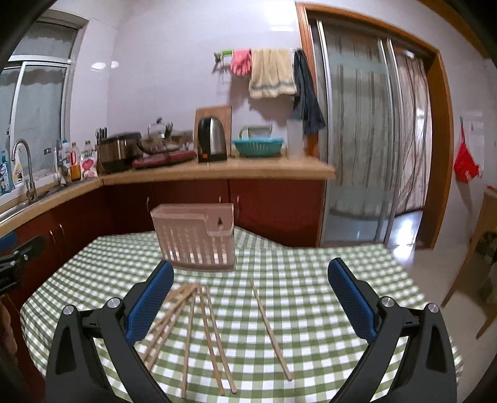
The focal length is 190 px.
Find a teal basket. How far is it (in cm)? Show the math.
Position in the image: (249, 147)
Edge pixels: (236, 148), (281, 147)
Span in pixels = √((281 - 236)² + (148 - 147)²) = 45 px
Real span ≈ 24.4 cm
Distance from the camera = focal length × real span / span in pixels = 190 × 24.4 / 45 = 103.0 cm
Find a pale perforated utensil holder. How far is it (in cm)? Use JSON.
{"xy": [195, 235], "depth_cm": 39.2}
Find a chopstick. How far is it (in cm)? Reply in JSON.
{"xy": [278, 353], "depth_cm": 22.5}
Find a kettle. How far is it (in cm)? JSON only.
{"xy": [211, 140], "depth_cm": 84.7}
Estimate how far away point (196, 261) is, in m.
0.419
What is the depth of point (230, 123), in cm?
115.5
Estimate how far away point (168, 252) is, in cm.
42.3
